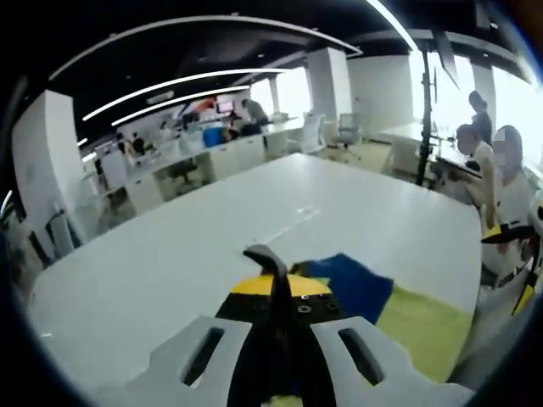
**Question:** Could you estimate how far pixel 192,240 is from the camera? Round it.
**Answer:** 0.54 m.

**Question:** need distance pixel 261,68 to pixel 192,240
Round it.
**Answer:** Around 6.35 m, point to point.

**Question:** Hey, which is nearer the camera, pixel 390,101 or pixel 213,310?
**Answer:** Pixel 213,310 is nearer the lens.

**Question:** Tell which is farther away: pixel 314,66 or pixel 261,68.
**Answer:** Pixel 261,68, I'd say.

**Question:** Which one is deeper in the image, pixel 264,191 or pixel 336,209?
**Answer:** I think pixel 264,191.

